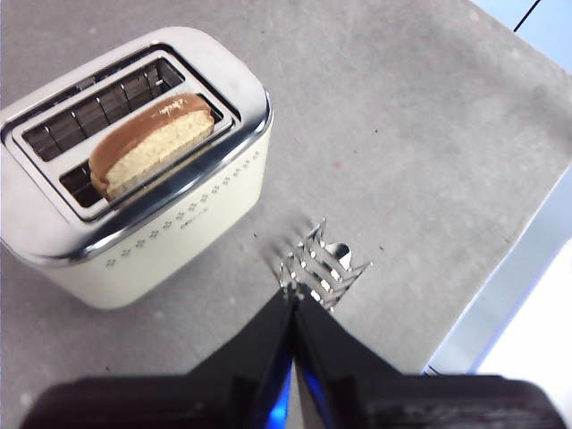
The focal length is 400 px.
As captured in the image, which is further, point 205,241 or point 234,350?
point 205,241

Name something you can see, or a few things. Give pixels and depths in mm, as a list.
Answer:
- rack (320, 264): 513 mm
- toaster (134, 170): 313 mm

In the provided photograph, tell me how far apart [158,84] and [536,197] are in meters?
0.539

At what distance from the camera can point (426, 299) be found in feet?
1.683

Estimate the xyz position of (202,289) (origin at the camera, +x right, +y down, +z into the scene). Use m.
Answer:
(-0.107, 0.088, 0.481)

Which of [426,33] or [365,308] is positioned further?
[426,33]

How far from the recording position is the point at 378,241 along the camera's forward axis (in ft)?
1.764

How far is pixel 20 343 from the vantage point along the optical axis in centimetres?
43.3

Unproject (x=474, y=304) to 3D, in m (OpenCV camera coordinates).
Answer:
(0.233, 0.115, 0.524)

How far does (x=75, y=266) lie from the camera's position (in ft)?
1.011

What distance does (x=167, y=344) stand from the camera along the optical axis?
451 mm

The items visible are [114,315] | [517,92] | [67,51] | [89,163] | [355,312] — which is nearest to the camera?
[89,163]

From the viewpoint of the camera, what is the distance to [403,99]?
25.35 inches

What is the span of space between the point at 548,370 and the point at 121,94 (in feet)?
1.898

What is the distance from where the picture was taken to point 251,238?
51.6 centimetres

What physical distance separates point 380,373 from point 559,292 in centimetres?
58.3

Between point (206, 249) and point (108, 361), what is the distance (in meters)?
0.159

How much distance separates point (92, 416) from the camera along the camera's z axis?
0.170ft
